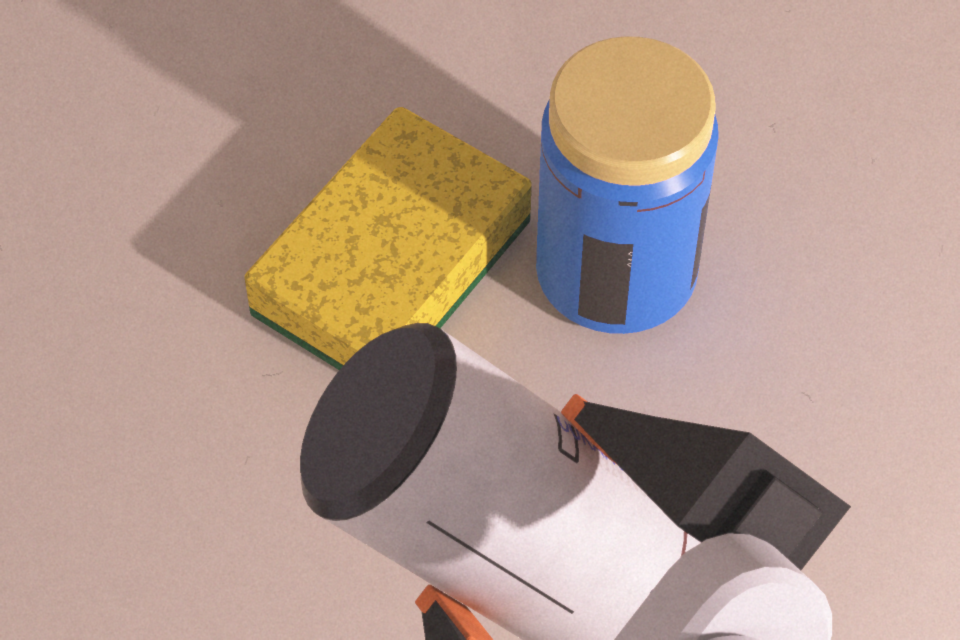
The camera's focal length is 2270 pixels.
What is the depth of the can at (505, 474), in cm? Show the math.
True span ≈ 6.5 cm
Endpoints: (431, 583), (553, 407)
Apparent span = √((553 − 431)² + (583 − 407)²) = 214 px
Depth = focal length × true span ÷ apparent span = 2270 × 6.5 ÷ 214 = 68.9 cm
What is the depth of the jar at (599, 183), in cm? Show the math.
True span ≈ 6.7 cm
Endpoints: (539, 181), (710, 188)
Apparent span = √((710 − 539)² + (188 − 181)²) = 171 px
Depth = focal length × true span ÷ apparent span = 2270 × 6.7 ÷ 171 = 88.9 cm
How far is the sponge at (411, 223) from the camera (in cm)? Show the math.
True span ≈ 11.4 cm
Endpoints: (301, 346), (479, 150)
Apparent span = √((479 − 301)² + (346 − 150)²) = 265 px
Depth = focal length × true span ÷ apparent span = 2270 × 11.4 ÷ 265 = 97.7 cm
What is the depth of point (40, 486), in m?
0.916
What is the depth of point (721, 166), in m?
1.000
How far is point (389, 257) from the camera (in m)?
0.939
